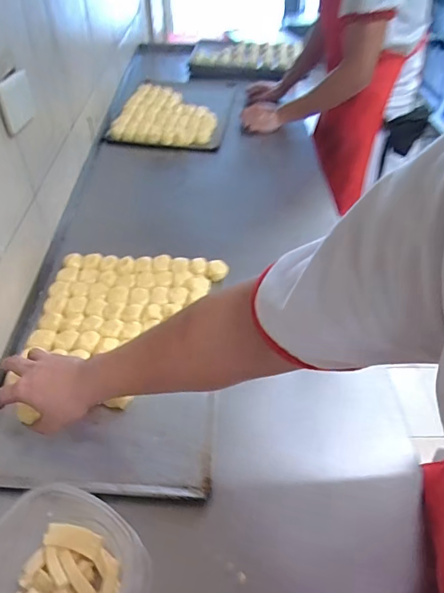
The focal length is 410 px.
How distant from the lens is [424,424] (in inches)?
22.55

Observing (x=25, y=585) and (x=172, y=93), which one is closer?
(x=25, y=585)

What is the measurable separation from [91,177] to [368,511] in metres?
0.974

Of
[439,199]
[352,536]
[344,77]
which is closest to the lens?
[439,199]

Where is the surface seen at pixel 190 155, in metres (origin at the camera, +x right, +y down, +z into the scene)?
(-0.091, -0.403, 1.194)

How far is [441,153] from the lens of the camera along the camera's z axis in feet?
0.679

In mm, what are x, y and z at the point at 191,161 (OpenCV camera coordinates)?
(-89, -379, 1180)

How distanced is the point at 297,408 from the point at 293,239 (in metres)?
0.645

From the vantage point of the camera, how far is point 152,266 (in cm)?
80.7

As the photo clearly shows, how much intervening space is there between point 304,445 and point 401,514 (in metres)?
0.141

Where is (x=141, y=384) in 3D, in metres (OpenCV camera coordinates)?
(-0.086, 0.094, 0.430)

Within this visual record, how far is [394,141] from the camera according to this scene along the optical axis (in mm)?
1242

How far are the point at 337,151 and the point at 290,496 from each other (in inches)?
43.16

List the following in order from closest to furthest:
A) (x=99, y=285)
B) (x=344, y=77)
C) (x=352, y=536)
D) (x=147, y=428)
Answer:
(x=352, y=536) < (x=147, y=428) < (x=99, y=285) < (x=344, y=77)

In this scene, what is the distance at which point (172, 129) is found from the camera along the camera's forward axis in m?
1.242

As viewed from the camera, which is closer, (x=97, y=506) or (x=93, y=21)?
(x=97, y=506)

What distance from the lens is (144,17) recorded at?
206.9 cm

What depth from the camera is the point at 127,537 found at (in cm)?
45.2

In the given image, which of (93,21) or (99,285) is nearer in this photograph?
(99,285)

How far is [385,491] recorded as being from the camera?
531 millimetres

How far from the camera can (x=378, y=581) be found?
0.454m

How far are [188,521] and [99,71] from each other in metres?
1.258

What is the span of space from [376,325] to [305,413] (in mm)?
377
